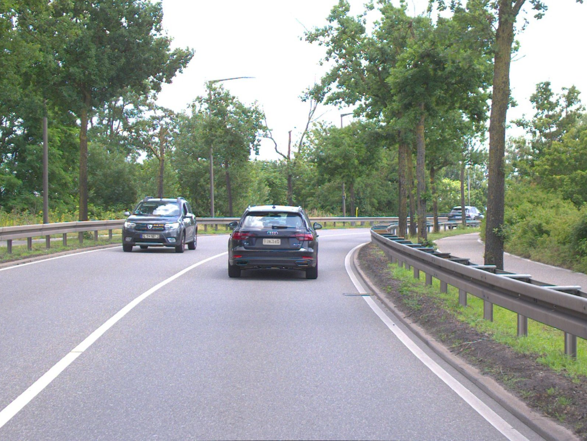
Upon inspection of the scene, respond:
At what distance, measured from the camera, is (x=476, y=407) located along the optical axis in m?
9.69

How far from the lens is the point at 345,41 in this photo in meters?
39.0

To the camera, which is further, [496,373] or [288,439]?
[496,373]

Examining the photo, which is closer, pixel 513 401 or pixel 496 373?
pixel 513 401

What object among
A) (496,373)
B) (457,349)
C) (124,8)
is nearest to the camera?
(496,373)

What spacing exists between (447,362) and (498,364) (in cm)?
124

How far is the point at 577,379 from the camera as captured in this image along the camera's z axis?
32.9 feet

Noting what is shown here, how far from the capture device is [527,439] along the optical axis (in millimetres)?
8346

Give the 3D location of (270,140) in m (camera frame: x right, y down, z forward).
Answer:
(-1.21, -4.26, 67.85)

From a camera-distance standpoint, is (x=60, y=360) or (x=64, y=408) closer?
(x=64, y=408)

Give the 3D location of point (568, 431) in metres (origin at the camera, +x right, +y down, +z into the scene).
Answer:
(1.79, 1.36, 8.19)

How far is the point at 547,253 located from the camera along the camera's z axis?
1186 inches

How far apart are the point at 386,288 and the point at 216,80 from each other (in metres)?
45.2

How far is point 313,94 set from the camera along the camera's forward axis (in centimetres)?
3970

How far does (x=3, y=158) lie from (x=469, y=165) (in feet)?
84.5

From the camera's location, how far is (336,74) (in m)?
40.1

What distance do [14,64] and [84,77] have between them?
10766mm

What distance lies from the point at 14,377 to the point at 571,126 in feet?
139

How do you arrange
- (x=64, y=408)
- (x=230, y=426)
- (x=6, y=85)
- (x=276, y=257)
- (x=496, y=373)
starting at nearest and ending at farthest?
(x=230, y=426)
(x=64, y=408)
(x=496, y=373)
(x=276, y=257)
(x=6, y=85)

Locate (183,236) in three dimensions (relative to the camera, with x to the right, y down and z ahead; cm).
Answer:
(-314, 47, 3601)

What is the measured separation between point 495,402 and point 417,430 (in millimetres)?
1422

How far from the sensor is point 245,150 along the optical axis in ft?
216

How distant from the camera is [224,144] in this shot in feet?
222
